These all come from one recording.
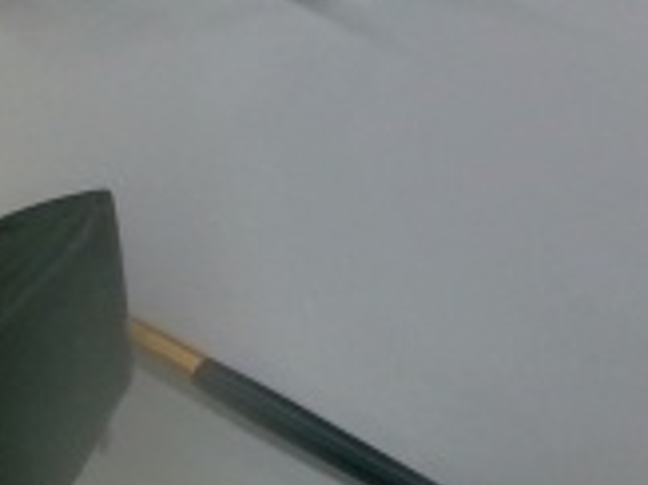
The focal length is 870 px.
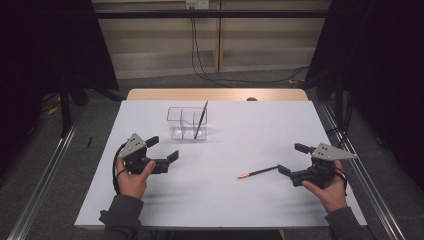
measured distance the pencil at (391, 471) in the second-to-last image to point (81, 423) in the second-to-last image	115 mm
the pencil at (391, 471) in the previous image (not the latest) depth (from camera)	189 mm
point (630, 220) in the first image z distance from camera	239 mm
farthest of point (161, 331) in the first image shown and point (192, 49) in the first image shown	Point (192, 49) in the first image shown
